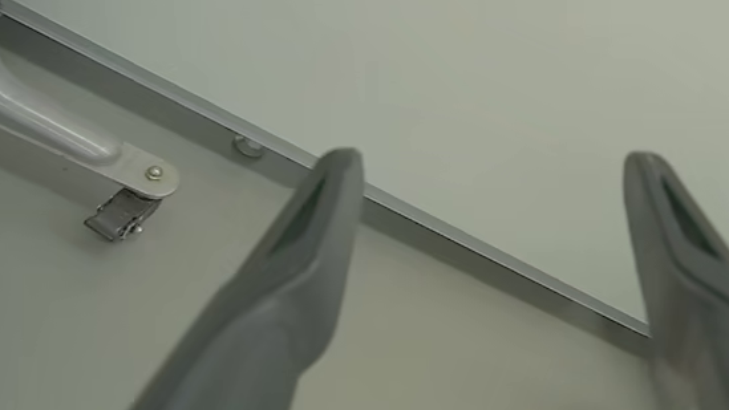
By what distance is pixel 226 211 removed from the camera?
0.735 meters

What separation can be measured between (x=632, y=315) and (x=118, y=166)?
64.6 centimetres

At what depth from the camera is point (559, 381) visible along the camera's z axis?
81.8 cm

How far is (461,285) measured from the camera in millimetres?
841

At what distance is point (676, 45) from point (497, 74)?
0.583 ft

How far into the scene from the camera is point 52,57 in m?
0.727

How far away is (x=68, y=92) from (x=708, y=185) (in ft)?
2.326

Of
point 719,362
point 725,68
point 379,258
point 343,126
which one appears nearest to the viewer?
point 719,362

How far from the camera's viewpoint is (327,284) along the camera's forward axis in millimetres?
83

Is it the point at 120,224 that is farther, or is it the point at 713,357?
the point at 120,224

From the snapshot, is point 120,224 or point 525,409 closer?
point 120,224

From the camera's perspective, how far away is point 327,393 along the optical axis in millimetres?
657

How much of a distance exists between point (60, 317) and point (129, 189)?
0.118 metres

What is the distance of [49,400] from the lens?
21.53 inches

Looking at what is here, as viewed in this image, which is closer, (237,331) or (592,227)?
(237,331)

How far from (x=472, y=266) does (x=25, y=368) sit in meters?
0.516

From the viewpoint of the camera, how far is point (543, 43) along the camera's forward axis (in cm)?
59.4

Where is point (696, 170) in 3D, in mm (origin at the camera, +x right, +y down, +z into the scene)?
(369, -36, 667)

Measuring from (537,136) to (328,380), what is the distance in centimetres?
32.7

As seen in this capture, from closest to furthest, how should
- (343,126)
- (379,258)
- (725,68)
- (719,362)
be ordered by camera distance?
1. (719,362)
2. (725,68)
3. (343,126)
4. (379,258)

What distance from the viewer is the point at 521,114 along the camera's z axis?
65.4 cm

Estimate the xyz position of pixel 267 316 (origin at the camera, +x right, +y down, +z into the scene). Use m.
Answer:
(-0.010, 0.012, 0.075)

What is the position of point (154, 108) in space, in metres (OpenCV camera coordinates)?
(-0.233, -0.113, 0.770)
